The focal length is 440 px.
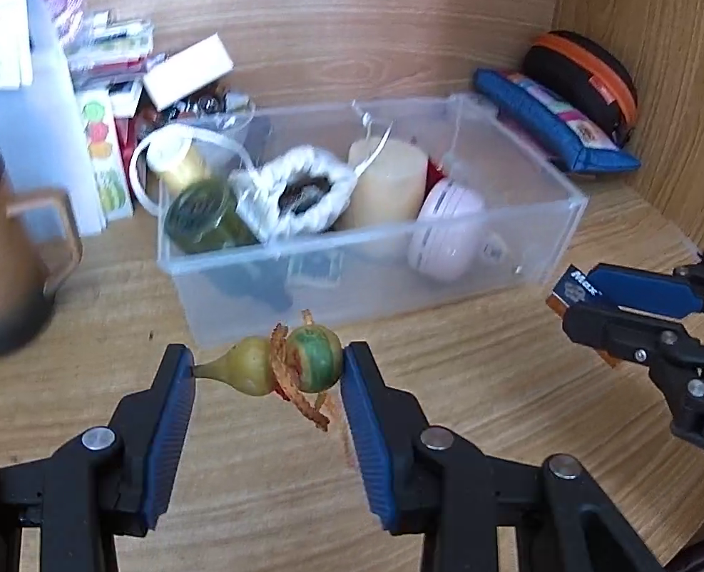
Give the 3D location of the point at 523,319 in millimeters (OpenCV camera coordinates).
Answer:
(118, 24, 284)

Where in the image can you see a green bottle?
[210, 220]

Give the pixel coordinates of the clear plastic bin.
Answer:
(563, 227)

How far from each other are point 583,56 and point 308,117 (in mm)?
323

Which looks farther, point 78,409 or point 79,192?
point 79,192

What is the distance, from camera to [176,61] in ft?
0.97

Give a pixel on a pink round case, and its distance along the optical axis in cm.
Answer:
[449,237], 23.5 cm

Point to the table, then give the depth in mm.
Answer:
[449, 398], 238 mm

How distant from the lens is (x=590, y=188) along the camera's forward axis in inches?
16.61

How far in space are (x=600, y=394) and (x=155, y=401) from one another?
0.856ft

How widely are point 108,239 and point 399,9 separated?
1.217ft

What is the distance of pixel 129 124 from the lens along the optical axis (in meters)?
0.29

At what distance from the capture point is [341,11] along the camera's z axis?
379mm

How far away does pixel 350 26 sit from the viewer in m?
0.39

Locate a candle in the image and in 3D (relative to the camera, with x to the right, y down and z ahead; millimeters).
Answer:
(388, 184), at (24, -63, 268)

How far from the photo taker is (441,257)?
0.809 ft

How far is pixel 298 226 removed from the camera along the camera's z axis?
0.25 metres

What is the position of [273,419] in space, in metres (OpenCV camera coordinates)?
(-0.039, 0.070, 0.218)

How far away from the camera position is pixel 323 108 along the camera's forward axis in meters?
0.32

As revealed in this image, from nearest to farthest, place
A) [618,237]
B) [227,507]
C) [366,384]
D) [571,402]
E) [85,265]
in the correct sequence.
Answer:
[366,384], [227,507], [571,402], [85,265], [618,237]

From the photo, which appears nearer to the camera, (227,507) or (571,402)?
(227,507)

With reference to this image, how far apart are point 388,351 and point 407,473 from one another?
18.0 cm

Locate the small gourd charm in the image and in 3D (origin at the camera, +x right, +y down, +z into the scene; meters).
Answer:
[270, 366], at (-0.021, 0.022, 0.114)
